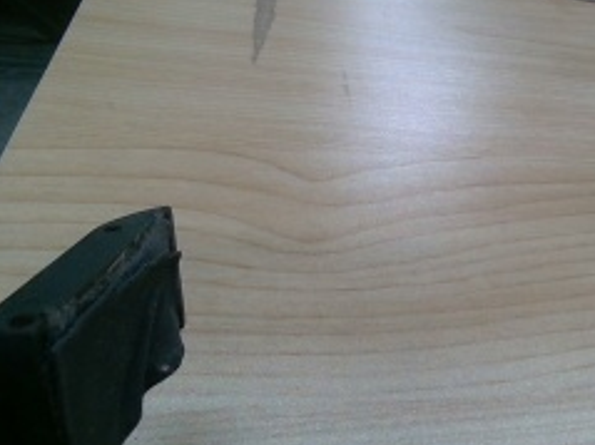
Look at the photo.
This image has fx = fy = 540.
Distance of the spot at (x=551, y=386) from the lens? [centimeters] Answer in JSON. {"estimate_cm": 13}
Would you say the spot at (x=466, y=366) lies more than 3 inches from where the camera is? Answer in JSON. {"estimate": true}
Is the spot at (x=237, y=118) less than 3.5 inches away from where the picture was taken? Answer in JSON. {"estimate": false}
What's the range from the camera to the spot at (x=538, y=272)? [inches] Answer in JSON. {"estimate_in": 6}
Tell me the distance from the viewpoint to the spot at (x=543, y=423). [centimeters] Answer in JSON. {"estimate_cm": 13}
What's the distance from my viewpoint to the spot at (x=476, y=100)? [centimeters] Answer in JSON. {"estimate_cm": 22}
